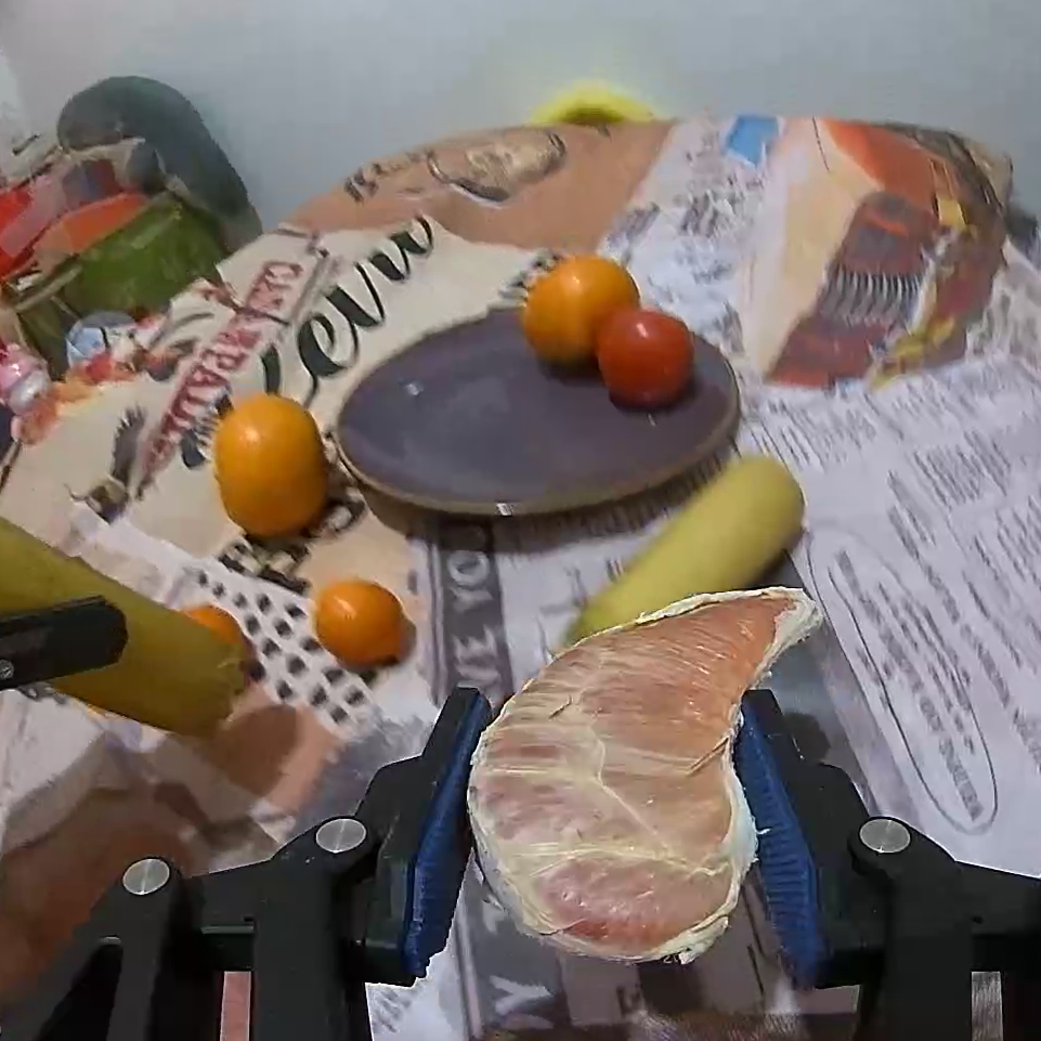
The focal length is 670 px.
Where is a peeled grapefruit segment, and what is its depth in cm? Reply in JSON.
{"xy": [615, 838], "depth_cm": 8.7}
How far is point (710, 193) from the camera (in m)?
0.467
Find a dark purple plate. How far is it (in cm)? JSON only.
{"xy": [459, 423], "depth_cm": 32.8}
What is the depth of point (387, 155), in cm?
127.0
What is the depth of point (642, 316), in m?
0.303
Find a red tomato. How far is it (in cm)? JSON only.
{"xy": [639, 349], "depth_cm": 30.0}
